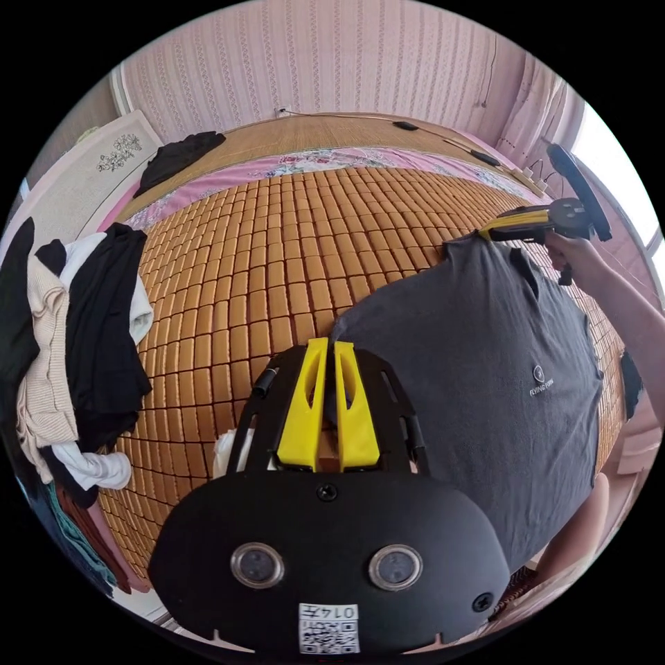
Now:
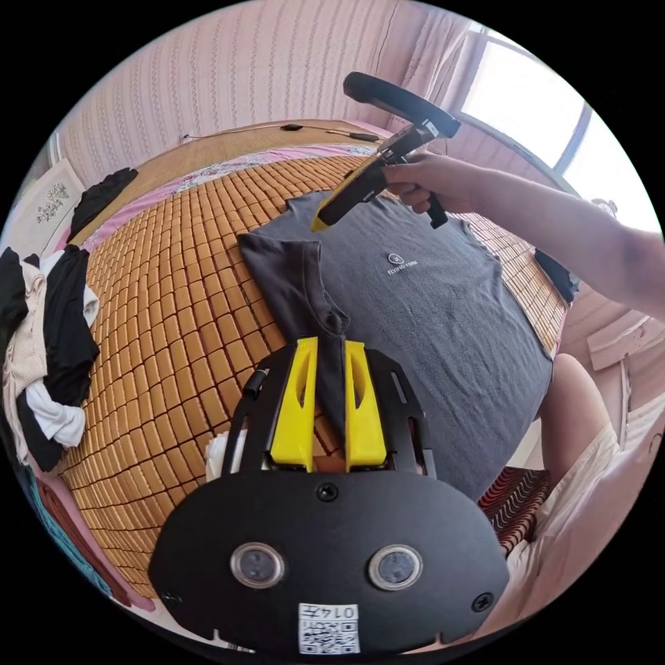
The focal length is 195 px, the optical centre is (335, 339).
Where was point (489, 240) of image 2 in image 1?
[598, 341]
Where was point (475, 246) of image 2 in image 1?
[591, 358]
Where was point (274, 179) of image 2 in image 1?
[407, 193]
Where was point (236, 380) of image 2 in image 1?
hidden
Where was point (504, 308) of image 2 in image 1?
[589, 438]
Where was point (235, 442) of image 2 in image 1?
on the gripper
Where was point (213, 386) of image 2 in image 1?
hidden
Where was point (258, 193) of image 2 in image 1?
[392, 212]
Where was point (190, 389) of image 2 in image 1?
hidden
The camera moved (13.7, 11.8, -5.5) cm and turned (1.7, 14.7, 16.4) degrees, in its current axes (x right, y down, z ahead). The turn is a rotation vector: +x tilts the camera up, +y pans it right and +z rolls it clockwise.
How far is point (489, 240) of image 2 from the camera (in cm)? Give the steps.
Same point in image 1: (598, 341)
Lens distortion: too large to triangulate
Estimated depth ~ 42.5 cm
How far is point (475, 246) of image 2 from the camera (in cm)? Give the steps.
Same point in image 1: (591, 358)
Lens distortion: too large to triangulate
Estimated depth ~ 36.9 cm
